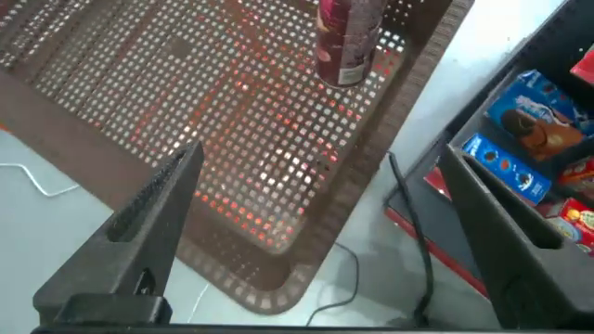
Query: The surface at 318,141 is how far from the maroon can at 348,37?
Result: 0.110 m
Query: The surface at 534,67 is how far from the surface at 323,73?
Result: 0.483 m
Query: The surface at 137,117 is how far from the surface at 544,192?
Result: 0.582 m
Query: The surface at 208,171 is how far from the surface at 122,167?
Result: 0.098 m
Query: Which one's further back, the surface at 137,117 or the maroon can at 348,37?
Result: the surface at 137,117
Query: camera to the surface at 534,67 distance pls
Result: 0.555 m
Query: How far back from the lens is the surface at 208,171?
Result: 0.331 m
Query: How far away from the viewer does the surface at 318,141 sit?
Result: 0.327 m
